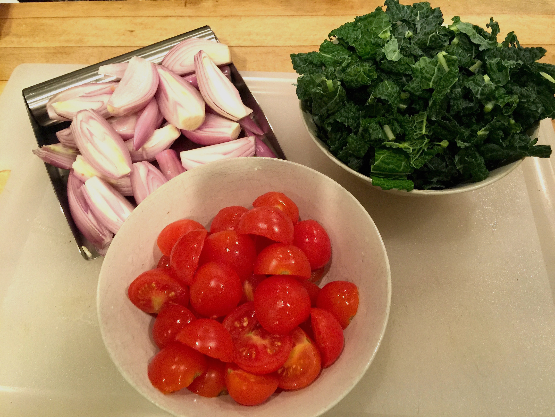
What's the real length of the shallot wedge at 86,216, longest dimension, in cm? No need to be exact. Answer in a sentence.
At its longest, the shallot wedge at 86,216 measures roughly 6 cm.
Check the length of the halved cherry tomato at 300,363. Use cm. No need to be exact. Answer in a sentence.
Measured end to end, the halved cherry tomato at 300,363 is approximately 3 cm.
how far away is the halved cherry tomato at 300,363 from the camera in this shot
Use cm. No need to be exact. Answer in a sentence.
The camera is separated from the halved cherry tomato at 300,363 by 23 cm.
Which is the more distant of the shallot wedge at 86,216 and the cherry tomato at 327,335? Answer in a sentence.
In this photo, of the shallot wedge at 86,216 and the cherry tomato at 327,335, the more distant one is the shallot wedge.
